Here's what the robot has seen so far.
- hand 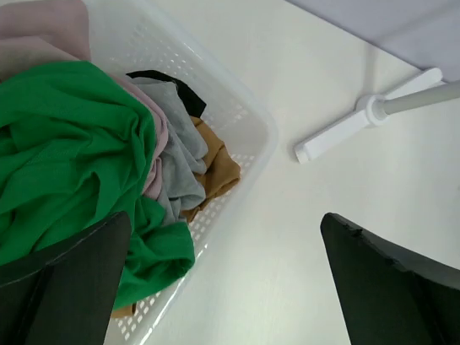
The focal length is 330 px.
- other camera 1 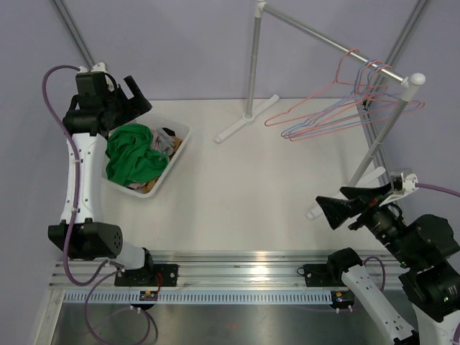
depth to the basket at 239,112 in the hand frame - 40.9cm
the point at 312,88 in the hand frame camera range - 55.0cm
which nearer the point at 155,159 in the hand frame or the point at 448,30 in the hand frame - The point at 155,159 in the hand frame
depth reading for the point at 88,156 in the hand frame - 26.8cm
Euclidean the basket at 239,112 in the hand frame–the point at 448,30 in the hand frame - 39.5cm
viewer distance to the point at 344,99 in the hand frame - 57.4cm
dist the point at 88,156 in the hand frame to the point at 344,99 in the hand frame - 45.4cm
